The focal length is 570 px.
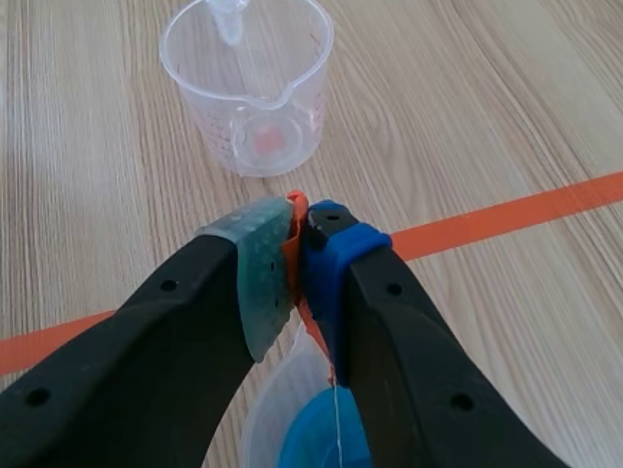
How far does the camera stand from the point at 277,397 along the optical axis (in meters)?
0.292

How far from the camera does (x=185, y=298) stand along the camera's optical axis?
87mm

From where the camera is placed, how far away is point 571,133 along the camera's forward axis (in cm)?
36.1

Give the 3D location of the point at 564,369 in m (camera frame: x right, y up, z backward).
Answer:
(0.132, -0.070, -0.287)

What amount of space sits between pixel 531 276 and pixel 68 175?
295 millimetres

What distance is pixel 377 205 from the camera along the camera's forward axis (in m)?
0.346

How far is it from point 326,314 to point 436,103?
305 mm

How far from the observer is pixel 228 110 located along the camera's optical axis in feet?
0.962

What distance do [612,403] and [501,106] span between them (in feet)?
0.663

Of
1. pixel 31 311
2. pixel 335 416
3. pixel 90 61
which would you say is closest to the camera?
pixel 335 416

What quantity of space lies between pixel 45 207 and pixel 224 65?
0.468 ft

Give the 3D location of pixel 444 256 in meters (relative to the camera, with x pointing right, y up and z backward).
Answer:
(0.078, -0.013, -0.324)

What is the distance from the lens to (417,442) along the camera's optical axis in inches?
2.48

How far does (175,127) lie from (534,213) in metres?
0.241

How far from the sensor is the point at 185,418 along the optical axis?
0.294 feet

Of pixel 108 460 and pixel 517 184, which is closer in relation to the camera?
pixel 108 460

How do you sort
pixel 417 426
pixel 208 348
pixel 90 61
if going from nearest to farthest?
pixel 417 426
pixel 208 348
pixel 90 61

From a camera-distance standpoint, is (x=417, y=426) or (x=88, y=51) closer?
(x=417, y=426)

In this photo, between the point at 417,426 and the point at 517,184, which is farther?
the point at 517,184

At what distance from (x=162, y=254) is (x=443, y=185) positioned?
0.575 feet

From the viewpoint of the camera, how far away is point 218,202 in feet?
1.162

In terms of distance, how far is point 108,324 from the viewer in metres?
0.080

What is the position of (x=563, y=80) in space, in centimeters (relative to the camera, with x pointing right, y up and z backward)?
(17.9, 11.0, -38.5)
